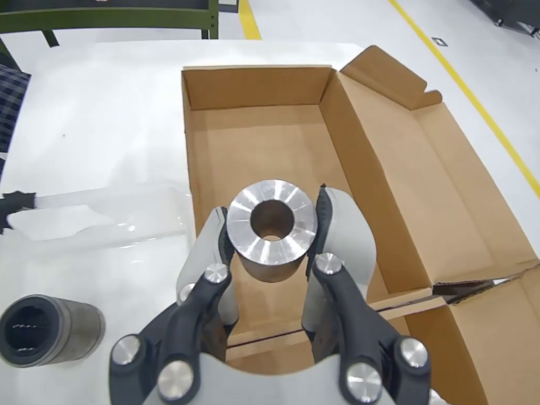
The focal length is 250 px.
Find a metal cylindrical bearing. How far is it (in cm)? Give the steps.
Position in the image: (258, 212)
Edge pixels: (253, 184), (295, 270)
Size in pixels = √((295 - 253)² + (270 - 184)²) = 96 px
Actual size ≈ 4.3 cm
Depth = focal length × actual size / size in pixels = 250 × 4.3 / 96 = 11.2 cm
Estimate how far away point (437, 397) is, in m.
0.143
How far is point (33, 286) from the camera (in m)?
0.245
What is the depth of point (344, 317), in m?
0.073
